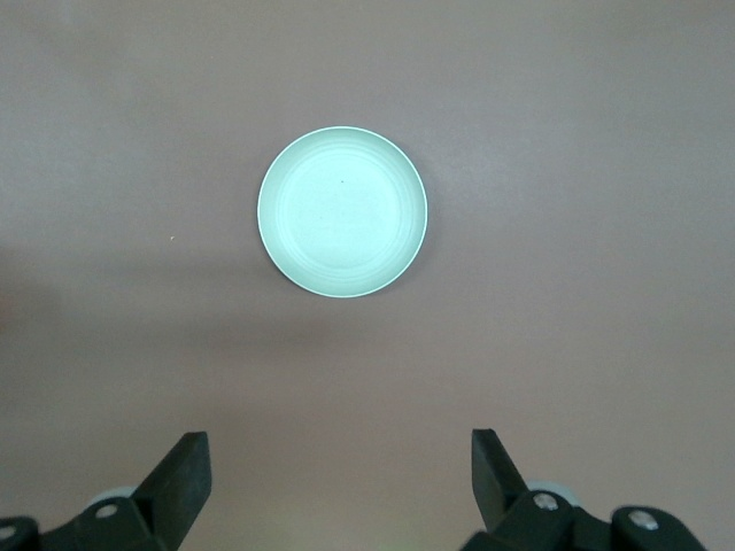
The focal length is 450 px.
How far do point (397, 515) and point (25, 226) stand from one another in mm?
689

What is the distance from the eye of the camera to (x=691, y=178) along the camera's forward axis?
0.611 metres

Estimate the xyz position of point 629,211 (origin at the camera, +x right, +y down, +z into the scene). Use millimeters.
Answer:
(363, -92, 617)

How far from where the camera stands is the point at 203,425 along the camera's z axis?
66.0 centimetres

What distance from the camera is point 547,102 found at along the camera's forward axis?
1.949ft

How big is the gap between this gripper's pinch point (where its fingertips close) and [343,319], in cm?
47.5

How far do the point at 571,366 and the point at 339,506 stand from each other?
411 mm

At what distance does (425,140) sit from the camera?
0.601 meters

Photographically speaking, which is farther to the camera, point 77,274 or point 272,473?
point 272,473

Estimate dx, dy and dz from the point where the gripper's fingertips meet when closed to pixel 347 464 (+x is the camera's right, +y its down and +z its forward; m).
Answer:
(-0.024, 0.224, 0.509)

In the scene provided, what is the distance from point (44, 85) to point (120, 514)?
687 millimetres

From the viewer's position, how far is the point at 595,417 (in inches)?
26.13

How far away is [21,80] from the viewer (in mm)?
585

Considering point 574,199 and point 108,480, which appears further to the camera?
point 108,480

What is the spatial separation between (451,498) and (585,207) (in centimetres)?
47.8

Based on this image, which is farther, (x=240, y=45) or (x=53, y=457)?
(x=53, y=457)

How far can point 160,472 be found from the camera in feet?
0.399

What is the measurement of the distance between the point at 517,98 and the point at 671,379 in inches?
18.52

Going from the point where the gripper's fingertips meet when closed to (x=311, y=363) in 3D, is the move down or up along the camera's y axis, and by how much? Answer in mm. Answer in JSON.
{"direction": "down", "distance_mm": 65}

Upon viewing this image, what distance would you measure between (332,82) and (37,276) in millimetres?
496

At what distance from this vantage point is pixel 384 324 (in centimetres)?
63.9

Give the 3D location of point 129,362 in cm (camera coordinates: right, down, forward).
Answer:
(-35.3, 12.4, 64.5)

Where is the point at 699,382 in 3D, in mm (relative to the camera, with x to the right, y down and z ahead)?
(492, 158, 657)

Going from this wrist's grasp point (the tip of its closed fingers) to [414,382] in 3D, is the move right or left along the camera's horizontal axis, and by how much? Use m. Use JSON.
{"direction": "right", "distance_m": 0.075}

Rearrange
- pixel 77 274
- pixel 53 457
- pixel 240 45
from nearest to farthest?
pixel 240 45 → pixel 77 274 → pixel 53 457

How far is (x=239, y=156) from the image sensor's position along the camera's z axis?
602mm

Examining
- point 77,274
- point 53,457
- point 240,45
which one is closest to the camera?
point 240,45
